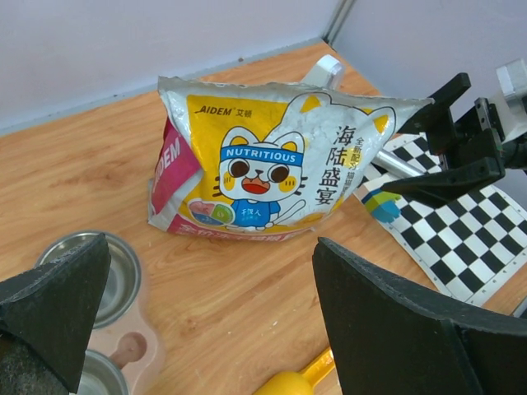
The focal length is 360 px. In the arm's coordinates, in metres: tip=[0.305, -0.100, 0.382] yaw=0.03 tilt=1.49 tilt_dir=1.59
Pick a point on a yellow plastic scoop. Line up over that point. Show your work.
Yellow plastic scoop: pixel (293, 380)
Going straight down, the gripper lands at: (165, 375)
Offset right in the image ~ 0.159 m
Offset up in the image ~ -0.006 m
Image right, in the arm's axes = (cos(yaw), sin(yaw)) = (cos(0.03), sin(0.03)) = (1.000, 0.030)
Image up, in the arm's axes = (-sin(yaw), cos(yaw)) = (-0.030, 1.000)
Move = offset right * image right + offset up * image up = 0.159 * (1.000, 0.030) + (-0.006) * (-0.030, 1.000) = (0.159, -0.001) m
Goal = tip + move = (0.305, -0.100) + (0.159, -0.001) = (0.464, -0.101) m
Distance to move = sqrt(0.159**2 + (-0.001)**2) = 0.159 m
Lined up to begin with (within 0.02 m)? 0.159 >= 0.02, so no
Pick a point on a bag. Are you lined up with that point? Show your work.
Bag: pixel (272, 147)
Going straight down, the gripper lands at: (165, 375)
Offset right in the image ~ 0.091 m
Offset up in the image ~ 0.205 m
Image right, in the arm's axes = (cos(yaw), sin(yaw)) = (cos(0.03), sin(0.03)) = (1.000, 0.030)
Image up, in the arm's axes = (-sin(yaw), cos(yaw)) = (-0.030, 1.000)
Move = offset right * image right + offset up * image up = 0.091 * (1.000, 0.030) + 0.205 * (-0.030, 1.000) = (0.085, 0.208) m
Goal = tip + move = (0.305, -0.100) + (0.085, 0.208) = (0.390, 0.108) m
Distance to move = sqrt(0.085**2 + 0.208**2) = 0.225 m
Lined up (within 0.02 m)? 0.225 >= 0.02, so no
